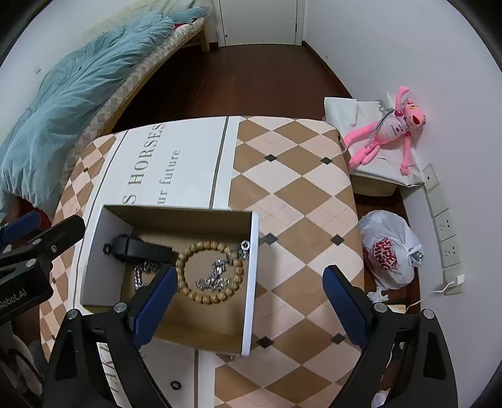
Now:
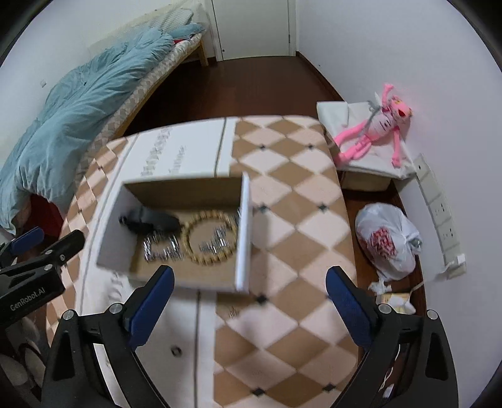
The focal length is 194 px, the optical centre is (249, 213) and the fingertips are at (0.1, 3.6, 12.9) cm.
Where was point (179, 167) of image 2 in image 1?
[171, 177]
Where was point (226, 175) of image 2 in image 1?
[229, 210]
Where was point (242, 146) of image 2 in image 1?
[246, 154]
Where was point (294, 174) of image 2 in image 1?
[306, 195]
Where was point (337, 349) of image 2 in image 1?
[337, 386]
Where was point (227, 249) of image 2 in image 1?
[229, 288]
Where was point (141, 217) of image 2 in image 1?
[127, 250]
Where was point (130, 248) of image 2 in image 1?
[118, 277]
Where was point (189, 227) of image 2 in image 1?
[184, 258]
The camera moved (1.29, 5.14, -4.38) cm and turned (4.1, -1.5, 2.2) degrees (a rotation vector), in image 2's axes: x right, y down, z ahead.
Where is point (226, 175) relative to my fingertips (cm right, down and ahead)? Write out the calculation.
Same point in image 1: (229, 210)
Lens distortion: small
Corrected for the turn = (229, 210) rotated by (-4.1, 1.5, -2.2) degrees = (234, 225)
Parallax in y = 225 − 175 = 50 px
Pixels from centre = 225 − 213 = 12 px
Depth = (focal length × move down − pixels from centre × move ahead) ÷ parallax = (194 × 5.14 − 12 × (-4.38)) ÷ 50 = (997.16 − (-52.56)) ÷ 50 = 1049.72 ÷ 50 = 21.0 cm
Right of the camera = (x − centre x) × depth ÷ focal length = (226 − 249) × 21.0 ÷ 194 = -2.5 cm
Down from the camera = (y − centre y) × depth ÷ focal length = (175 − 213) × 21.0 ÷ 194 = -4.1 cm
Offset = (right, down, depth) − fingertips = (-2.5, -4.1, 21.0) − (0.1, 3.6, 12.9) = (-2.6, -7.7, 8.1) cm
If I closed now, would that point be between the fingertips? no
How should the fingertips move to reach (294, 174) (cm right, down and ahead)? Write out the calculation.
Same point in image 1: (306, 195)
Lens distortion: small
Corrected for the turn = (306, 195) rotated by (-4.1, 1.5, -2.2) degrees = (311, 207)
Parallax in y = 207 − 174 = 33 px
Pixels from centre = 207 − 213 = -6 px
Depth = (focal length × move down − pixels from centre × move ahead) ÷ parallax = (194 × 5.14 − (-6) × (-4.38)) ÷ 33 = (997.16 − 26.28) ÷ 33 = 970.88 ÷ 33 = 29.4 cm
Right of the camera ≈ 7.1 cm
Down from the camera ≈ -6.2 cm
Offset = (right, down, depth) − fingertips = (7.1, -6.2, 29.4) − (0.1, 3.6, 12.9) = (7.0, -9.8, 16.5) cm
If I closed now, would that point be between the fingertips? no
